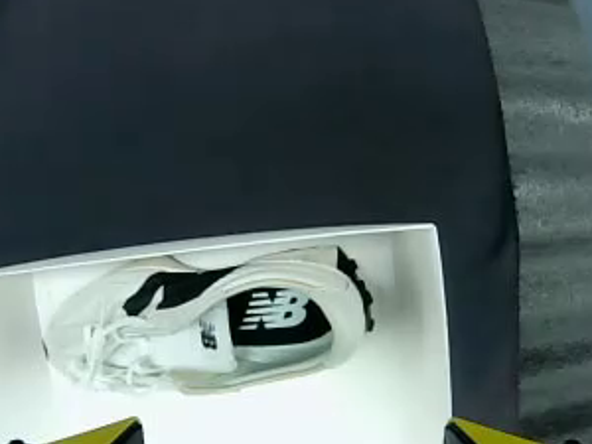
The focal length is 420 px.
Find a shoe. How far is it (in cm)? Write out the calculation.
Position in the image: (162, 322)
Opposite edges: (204, 271), (212, 391)
Apparent span = √((212 - 204)² + (391 - 271)²) = 120 px
Real span ≈ 8.8 cm
Distance from the camera = focal length · real span / apparent span = 420 · 8.8 / 120 = 30.8 cm
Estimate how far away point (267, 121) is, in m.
0.348
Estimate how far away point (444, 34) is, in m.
0.326
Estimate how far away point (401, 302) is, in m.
0.340
